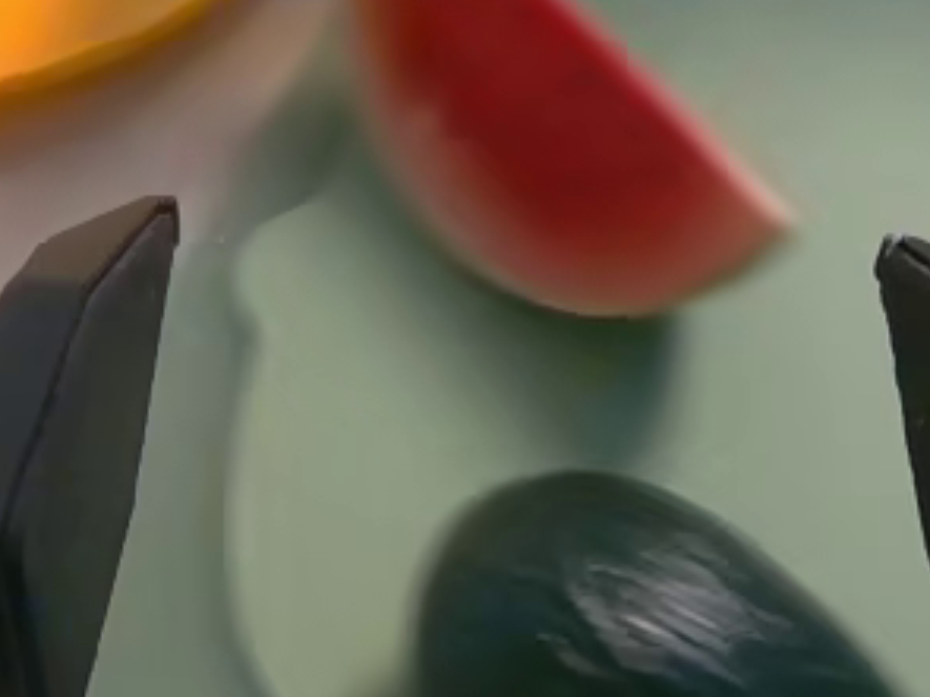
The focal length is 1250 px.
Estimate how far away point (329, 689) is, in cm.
21.4
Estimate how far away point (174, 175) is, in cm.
29.4
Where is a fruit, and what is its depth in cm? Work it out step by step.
Pixel: (597, 619)
Opposite edges: (421, 620), (849, 640)
Size in the image = √((849 − 421)² + (640 − 620)²) = 428 px
Real size ≈ 5.7 cm
Distance from the camera = focal length × real size / size in the image = 1250 × 5.7 / 428 = 16.6 cm
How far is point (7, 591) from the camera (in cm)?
8.1
